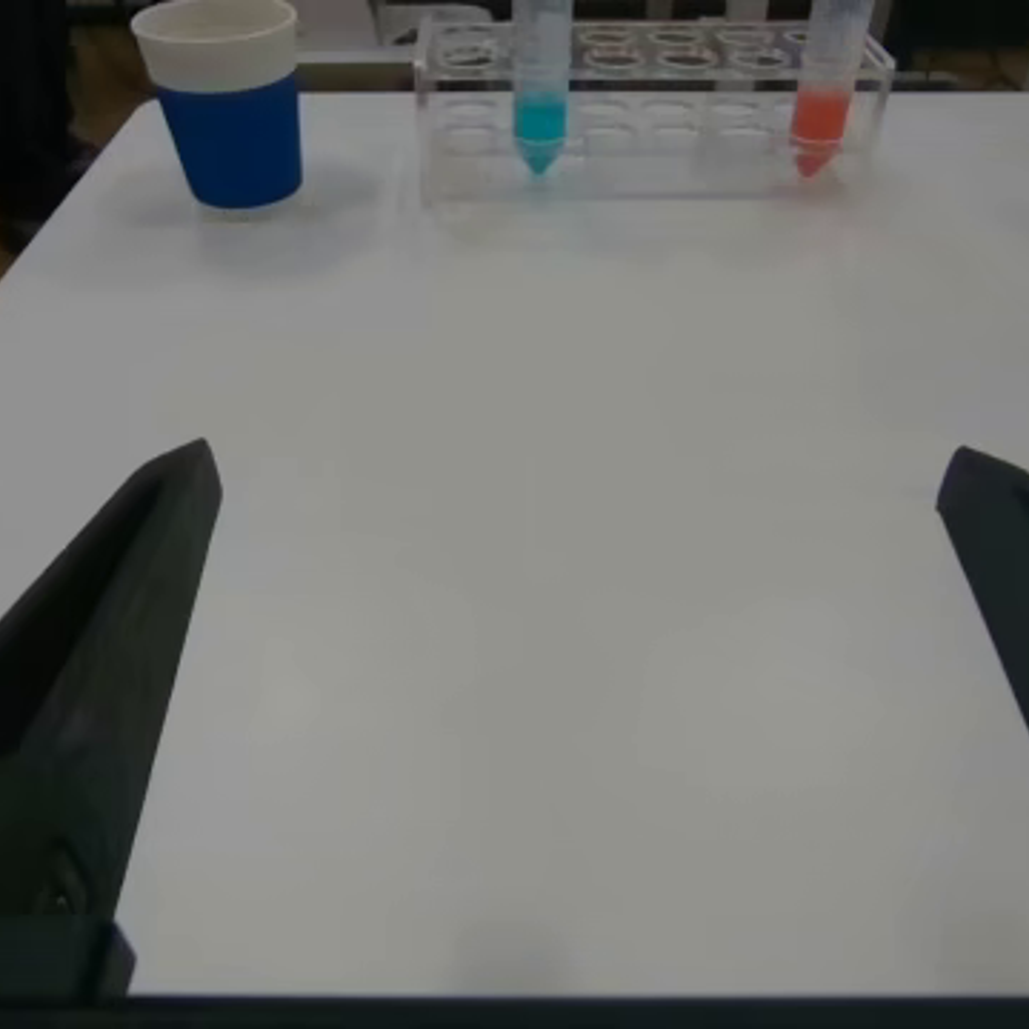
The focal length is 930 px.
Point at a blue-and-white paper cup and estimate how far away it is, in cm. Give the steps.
Location: (215, 44)
Edges: (161, 107), (295, 102)
Size in the image = √((295 − 161)² + (107 − 102)²) = 134 px
True size ≈ 6.4 cm
Depth = focal length × true size ÷ size in the image = 930 × 6.4 ÷ 134 = 44.4 cm
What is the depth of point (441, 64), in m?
0.48
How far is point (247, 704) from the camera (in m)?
0.26
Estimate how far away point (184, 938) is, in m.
0.22
